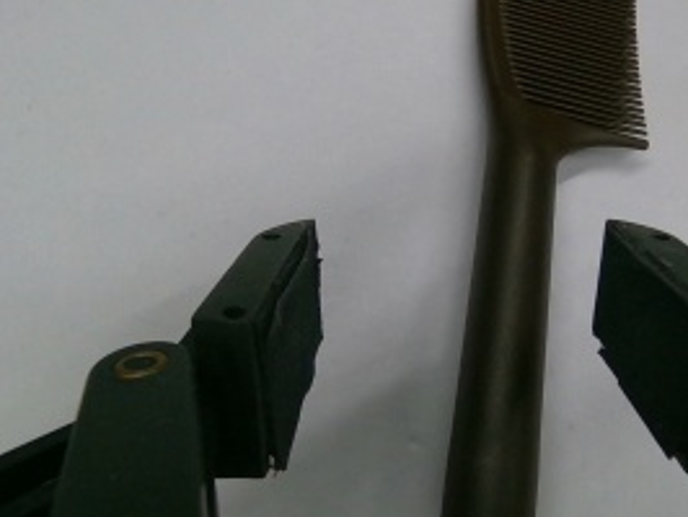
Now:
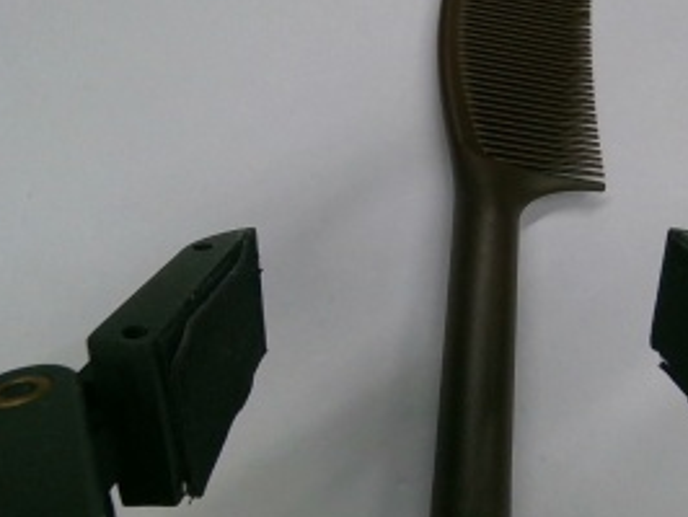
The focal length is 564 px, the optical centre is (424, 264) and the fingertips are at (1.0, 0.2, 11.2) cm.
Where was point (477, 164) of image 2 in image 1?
[514, 106]
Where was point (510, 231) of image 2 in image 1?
[548, 177]
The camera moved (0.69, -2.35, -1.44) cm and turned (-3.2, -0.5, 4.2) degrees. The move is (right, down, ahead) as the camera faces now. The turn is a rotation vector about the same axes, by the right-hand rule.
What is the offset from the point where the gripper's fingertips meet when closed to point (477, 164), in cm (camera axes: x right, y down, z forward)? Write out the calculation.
Same point in image 1: (514, 106)
Lens distortion: small
With the camera's turn undone = (514, 106) rotated by (3.2, 0.5, -4.2) degrees = (507, 65)
Shift in y = 65 - 164 = -99 px
Pixels from centre = 65 - 264 = -199 px
Depth = (focal length * move down - pixels from centre * move ahead) / shift = (564 * (-2.35) - (-199) * (-1.44)) / (-99) = (-1325.4 - 286.56) / (-99) = -1611.96 / (-99) = 16.3 cm
Right of the camera = (x - centre x) * depth / focal length = (477 - 424) * 16.3 / 564 = 1.5 cm
Down from the camera = (y - centre y) * depth / focal length = (164 - 264) * 16.3 / 564 = -2.9 cm
Offset = (right, down, depth) - fingertips = (1.5, -2.9, 16.3) - (1.0, 0.2, 11.2) = (0.5, -3.1, 5.1) cm
Would closing now pinch that exact spot? no
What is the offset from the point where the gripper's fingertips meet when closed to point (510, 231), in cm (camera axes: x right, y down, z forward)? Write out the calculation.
Same point in image 1: (548, 177)
Lens distortion: small
With the camera's turn undone = (548, 177) rotated by (3.2, 0.5, -4.2) degrees = (547, 135)
Shift in y = 135 - 231 = -96 px
Pixels from centre = 135 - 264 = -129 px
Depth = (focal length * move down - pixels from centre * move ahead) / shift = (564 * (-2.35) - (-129) * (-1.44)) / (-96) = (-1325.4 - 185.76) / (-96) = -1511.16 / (-96) = 15.7 cm
Right of the camera = (x - centre x) * depth / focal length = (510 - 424) * 15.7 / 564 = 2.4 cm
Down from the camera = (y - centre y) * depth / focal length = (231 - 264) * 15.7 / 564 = -0.9 cm
Offset = (right, down, depth) - fingertips = (2.4, -0.9, 15.7) - (1.0, 0.2, 11.2) = (1.4, -1.1, 4.5) cm
Would closing now pinch that exact spot? no
